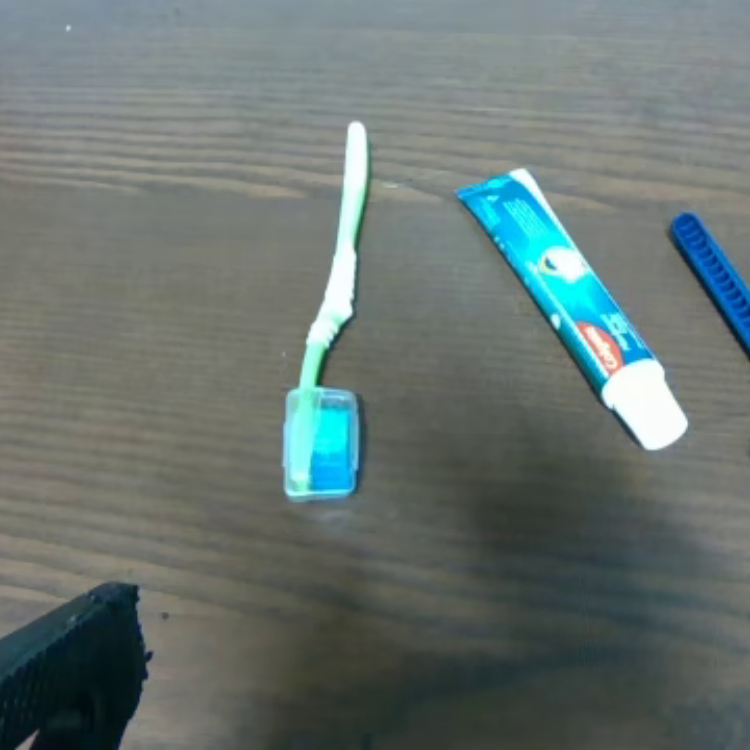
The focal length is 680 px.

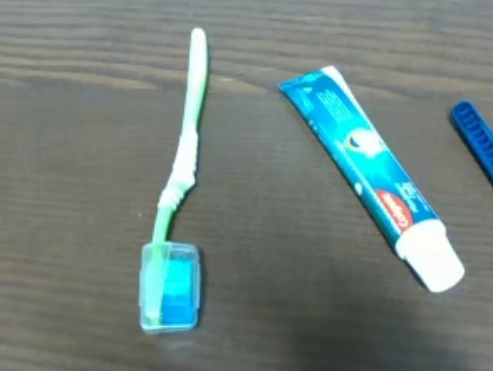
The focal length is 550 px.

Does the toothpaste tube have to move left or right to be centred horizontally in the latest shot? Left.
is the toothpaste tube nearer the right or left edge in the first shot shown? Right.
